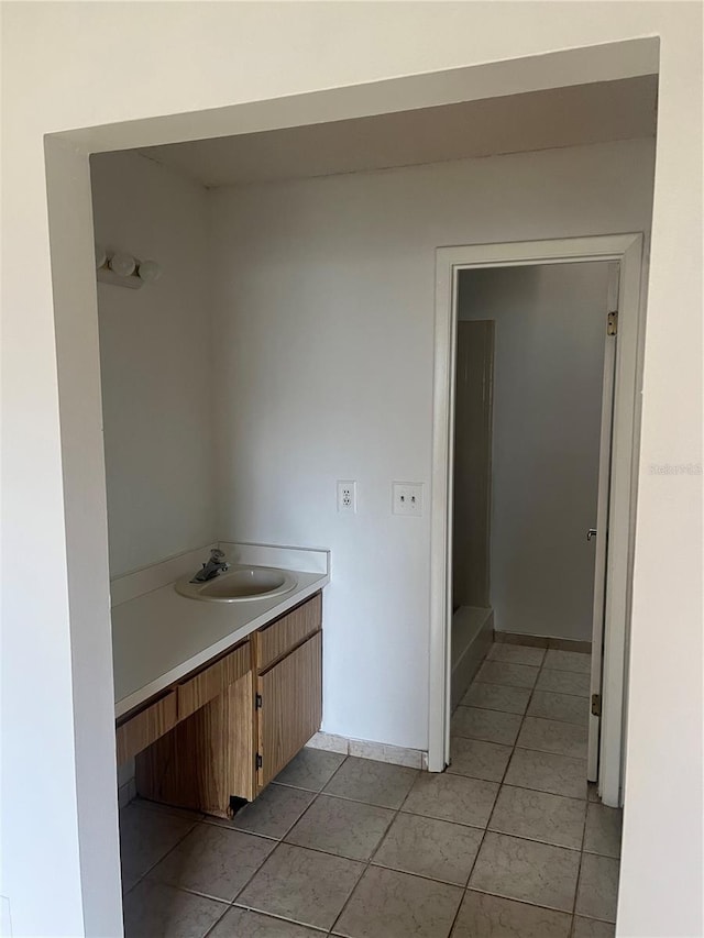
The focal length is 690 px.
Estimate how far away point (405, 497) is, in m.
2.77
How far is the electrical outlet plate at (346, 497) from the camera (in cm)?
286.3
